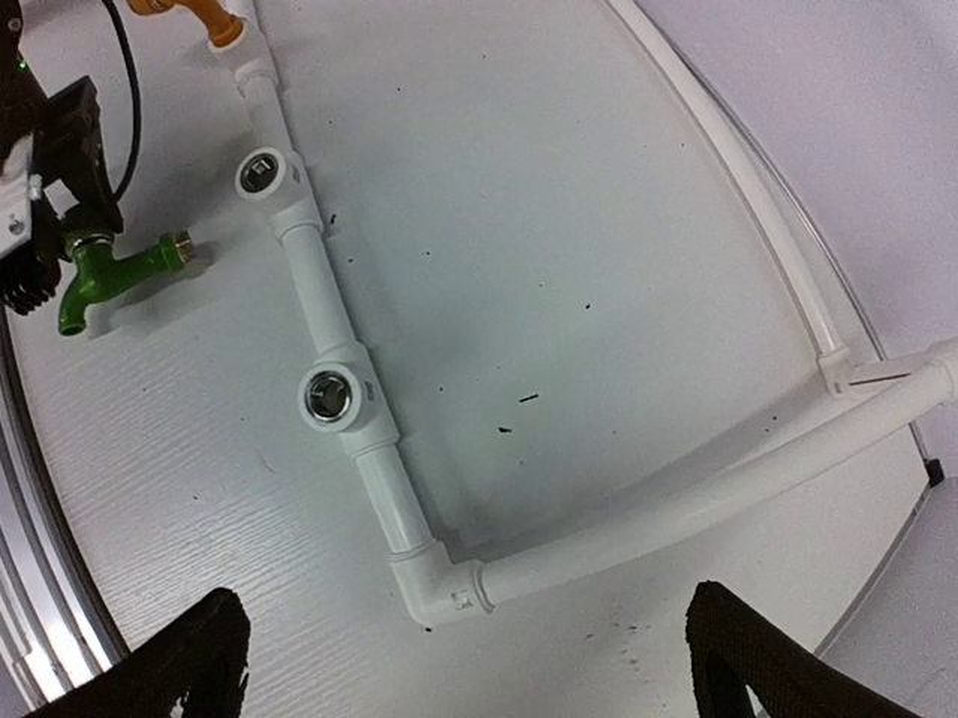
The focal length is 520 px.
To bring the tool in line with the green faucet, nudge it left.
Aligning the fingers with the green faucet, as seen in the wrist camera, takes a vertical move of 15 mm up.
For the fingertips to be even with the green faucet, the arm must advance 206 mm.
